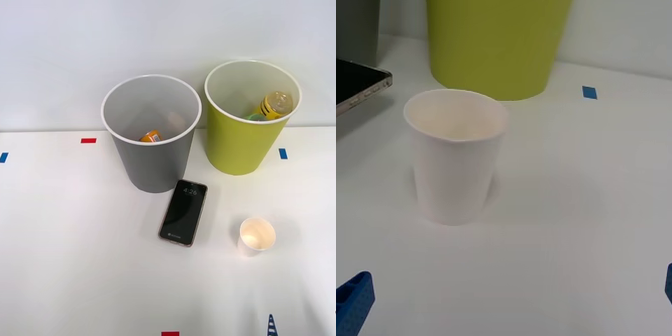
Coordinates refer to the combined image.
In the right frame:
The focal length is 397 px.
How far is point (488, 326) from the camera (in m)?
0.236
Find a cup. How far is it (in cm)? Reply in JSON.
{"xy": [455, 154], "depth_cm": 25.1}
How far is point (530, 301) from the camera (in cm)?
25.5
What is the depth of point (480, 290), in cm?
25.6
